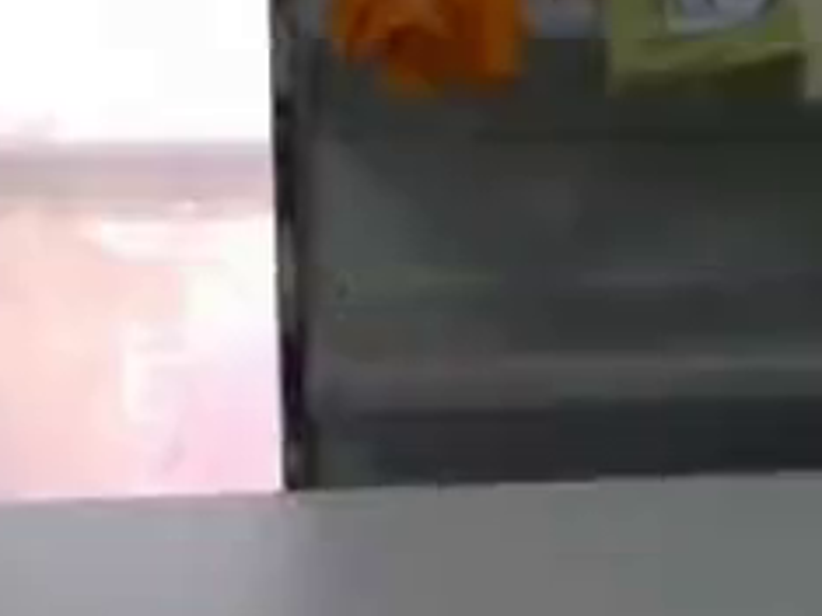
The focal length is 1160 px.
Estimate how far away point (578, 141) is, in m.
1.504
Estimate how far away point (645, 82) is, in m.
1.123
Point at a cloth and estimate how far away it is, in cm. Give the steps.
Pixel: (431, 8)
Endpoints: (330, 8), (522, 8)
Size in pixels = 522 − 330 = 192 px
Actual size ≈ 18.2 cm
Depth = focal length × actual size / size in pixels = 1160 × 18.2 / 192 = 110.0 cm
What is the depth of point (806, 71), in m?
1.121
